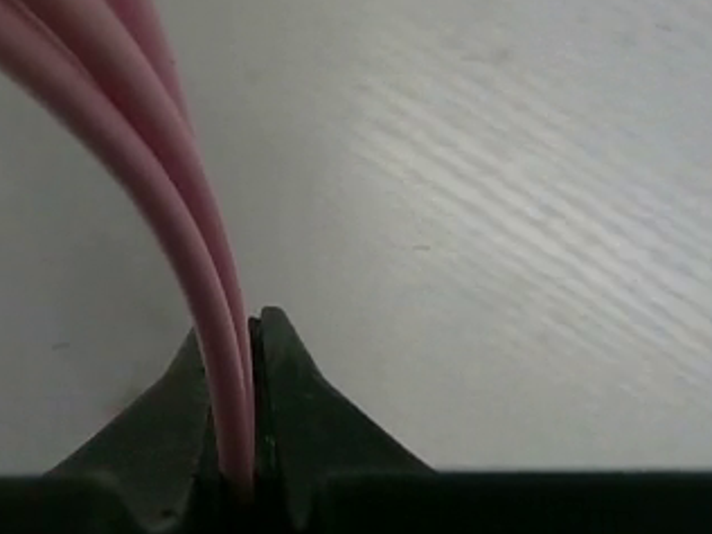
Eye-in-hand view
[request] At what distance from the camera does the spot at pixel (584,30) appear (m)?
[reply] about 0.180 m
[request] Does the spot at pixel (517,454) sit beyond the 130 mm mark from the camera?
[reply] yes
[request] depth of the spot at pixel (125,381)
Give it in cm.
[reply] about 18.6 cm
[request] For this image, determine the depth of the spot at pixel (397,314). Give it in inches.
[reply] about 7.4 in
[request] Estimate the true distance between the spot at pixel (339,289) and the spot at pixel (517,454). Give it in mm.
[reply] about 52 mm
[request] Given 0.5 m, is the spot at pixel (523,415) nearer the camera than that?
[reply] yes
